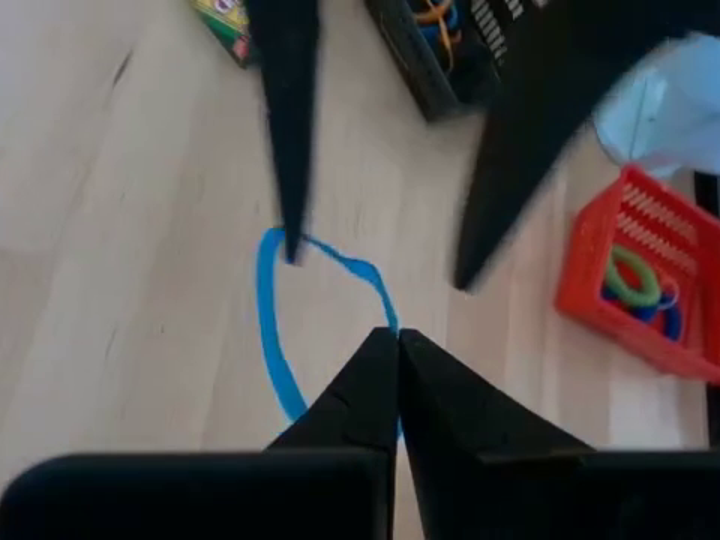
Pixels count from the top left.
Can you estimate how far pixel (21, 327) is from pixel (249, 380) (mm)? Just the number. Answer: 120
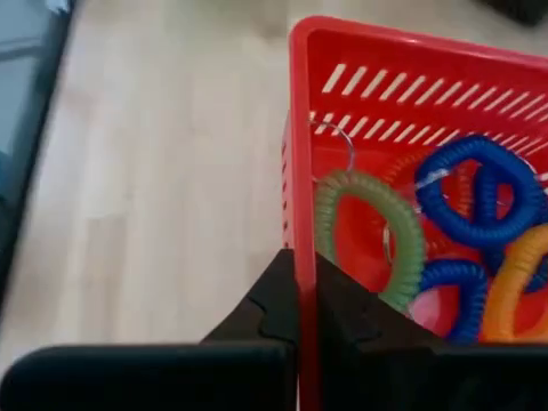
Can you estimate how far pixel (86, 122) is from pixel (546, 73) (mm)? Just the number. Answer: 338
